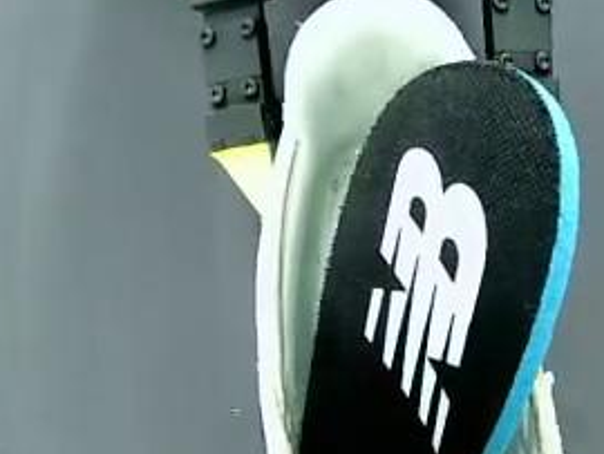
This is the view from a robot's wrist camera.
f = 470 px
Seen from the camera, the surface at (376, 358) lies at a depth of 10.3 centimeters.
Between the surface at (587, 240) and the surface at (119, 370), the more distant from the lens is the surface at (119, 370).
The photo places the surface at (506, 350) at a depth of 7.2 centimeters.
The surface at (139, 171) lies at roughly 24.6 centimeters from the camera.
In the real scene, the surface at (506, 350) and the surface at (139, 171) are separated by 22.1 centimeters, point to point.
